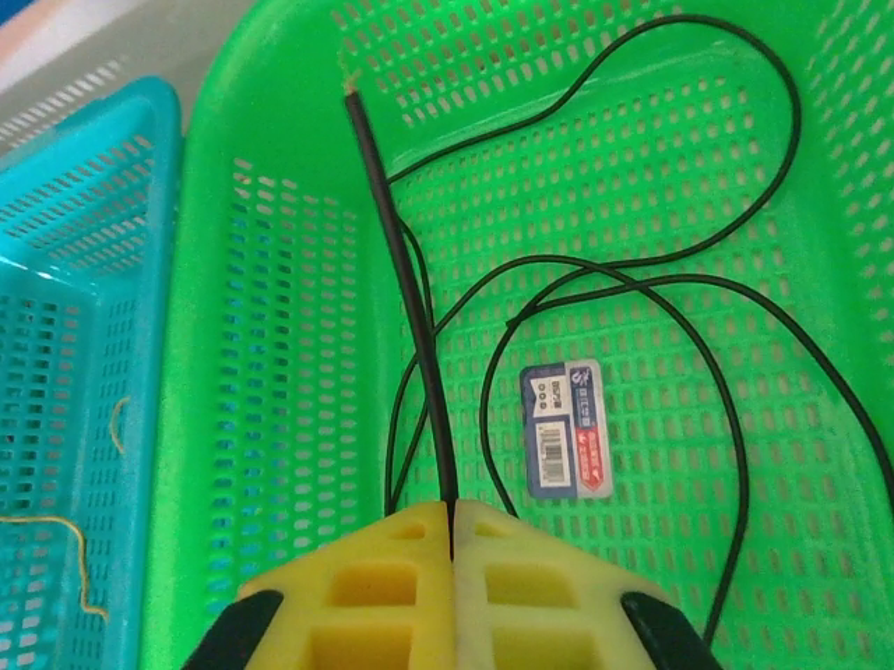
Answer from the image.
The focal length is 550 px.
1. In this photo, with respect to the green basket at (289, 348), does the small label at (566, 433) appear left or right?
Right.
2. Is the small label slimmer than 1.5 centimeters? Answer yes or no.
No.
